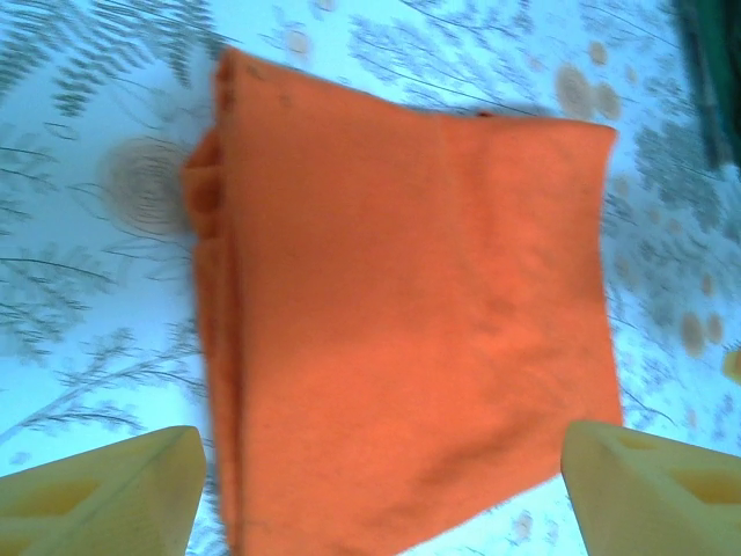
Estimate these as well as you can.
Q: Work out how far left or right the orange cloth at x=405, y=333 is from the claw.
A: 1.2cm to the right
Q: Question for the scene: gripper goes 5cm ahead in its facing direction — is the orange cloth at x=405, y=333 still beyond it?
A: yes
